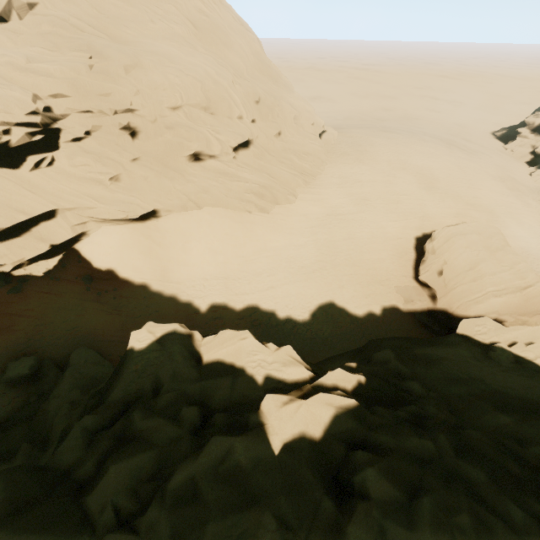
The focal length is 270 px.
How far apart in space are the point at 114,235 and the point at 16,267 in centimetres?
639

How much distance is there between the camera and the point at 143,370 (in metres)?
8.29

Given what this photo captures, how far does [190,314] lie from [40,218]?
12.0 metres

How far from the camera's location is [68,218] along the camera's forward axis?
778 inches

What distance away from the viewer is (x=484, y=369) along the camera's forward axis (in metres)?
11.8

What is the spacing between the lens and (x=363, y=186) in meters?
32.2

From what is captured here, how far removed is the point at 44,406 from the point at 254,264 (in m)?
17.0

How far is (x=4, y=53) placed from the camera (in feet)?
57.2

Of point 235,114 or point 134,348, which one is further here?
point 235,114

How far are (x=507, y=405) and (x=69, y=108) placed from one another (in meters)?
29.8

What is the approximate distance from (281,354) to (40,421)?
39.0 ft

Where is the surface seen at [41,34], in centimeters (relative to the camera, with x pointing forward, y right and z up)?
(1909, -1614, 1668)

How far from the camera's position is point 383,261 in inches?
1031

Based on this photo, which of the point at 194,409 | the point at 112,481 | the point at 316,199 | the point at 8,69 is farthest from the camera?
the point at 316,199

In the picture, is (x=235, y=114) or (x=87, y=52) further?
(x=235, y=114)

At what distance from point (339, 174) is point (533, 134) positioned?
56943mm

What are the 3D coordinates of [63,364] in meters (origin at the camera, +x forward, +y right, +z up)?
(15.77, -12.05, -5.49)

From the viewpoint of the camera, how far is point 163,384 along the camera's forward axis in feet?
25.9

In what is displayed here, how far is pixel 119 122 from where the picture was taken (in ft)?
66.4

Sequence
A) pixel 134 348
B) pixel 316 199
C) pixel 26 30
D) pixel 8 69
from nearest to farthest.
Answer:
pixel 134 348
pixel 8 69
pixel 26 30
pixel 316 199

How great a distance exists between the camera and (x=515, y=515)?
5.66 meters

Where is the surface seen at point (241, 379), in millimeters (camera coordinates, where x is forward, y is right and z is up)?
(7625, -798, -3086)

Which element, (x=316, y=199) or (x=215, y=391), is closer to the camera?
(x=215, y=391)
